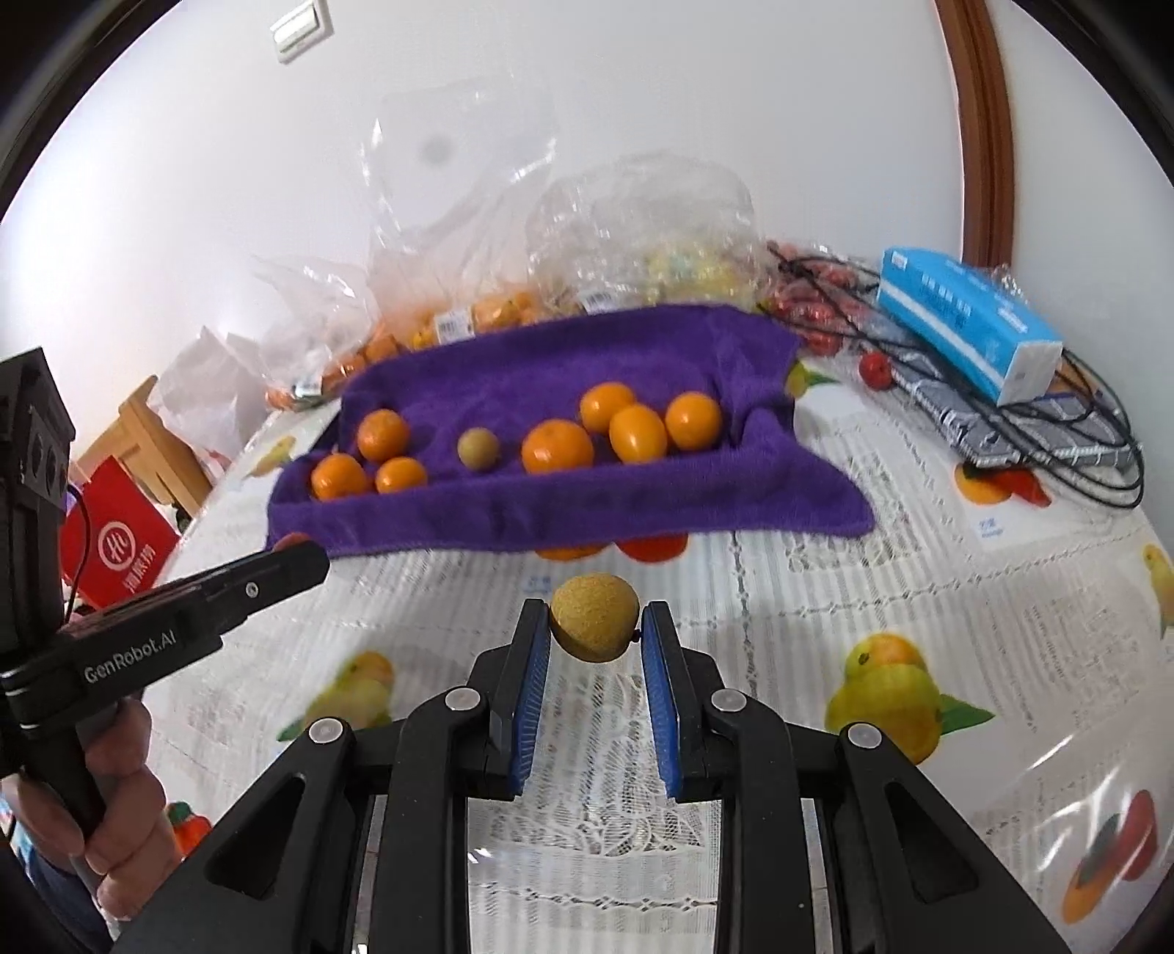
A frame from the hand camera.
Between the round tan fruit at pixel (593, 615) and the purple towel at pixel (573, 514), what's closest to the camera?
the round tan fruit
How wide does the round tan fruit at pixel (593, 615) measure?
0.9 inches
